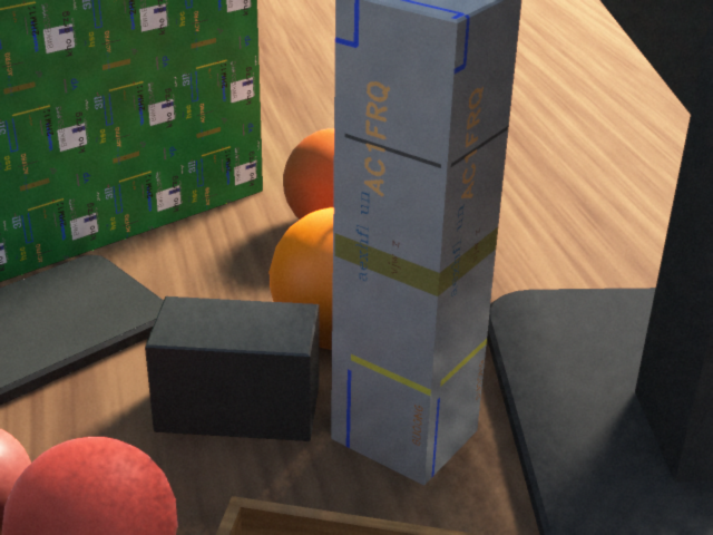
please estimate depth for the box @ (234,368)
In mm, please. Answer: 414 mm
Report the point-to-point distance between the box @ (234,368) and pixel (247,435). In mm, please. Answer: 34 mm
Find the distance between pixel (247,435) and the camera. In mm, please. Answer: 432 mm
